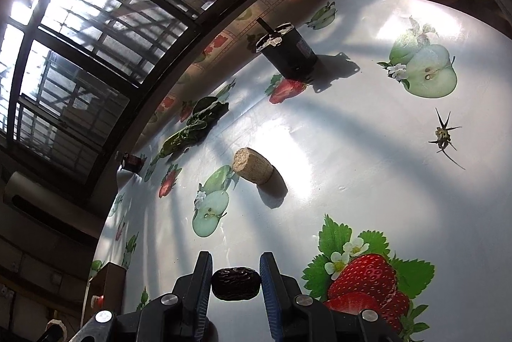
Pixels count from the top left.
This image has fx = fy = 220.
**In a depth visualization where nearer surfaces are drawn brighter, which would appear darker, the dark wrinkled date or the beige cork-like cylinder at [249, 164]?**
the beige cork-like cylinder

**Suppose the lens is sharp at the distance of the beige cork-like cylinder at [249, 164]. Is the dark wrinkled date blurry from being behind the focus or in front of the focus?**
in front of the focus

